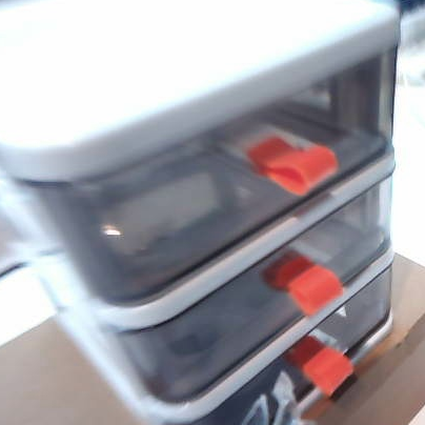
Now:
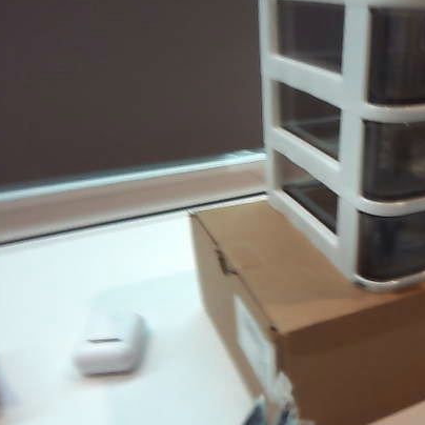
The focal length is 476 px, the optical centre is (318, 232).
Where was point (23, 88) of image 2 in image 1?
out of view
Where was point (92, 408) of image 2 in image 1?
out of view
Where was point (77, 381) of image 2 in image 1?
out of view
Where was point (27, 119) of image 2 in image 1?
out of view
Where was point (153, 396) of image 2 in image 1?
out of view
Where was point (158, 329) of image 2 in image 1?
out of view
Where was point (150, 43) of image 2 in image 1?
out of view
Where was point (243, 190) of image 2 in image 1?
hidden
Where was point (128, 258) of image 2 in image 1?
out of view
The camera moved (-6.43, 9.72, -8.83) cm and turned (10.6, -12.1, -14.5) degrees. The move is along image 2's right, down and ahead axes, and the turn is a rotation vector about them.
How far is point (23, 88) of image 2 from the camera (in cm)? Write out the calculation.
In image 1: out of view, so can't triangulate
Depth by eye ≈ 54.7 cm
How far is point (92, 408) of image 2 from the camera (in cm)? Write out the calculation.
In image 1: out of view, so can't triangulate
Depth by eye ≈ 31.1 cm
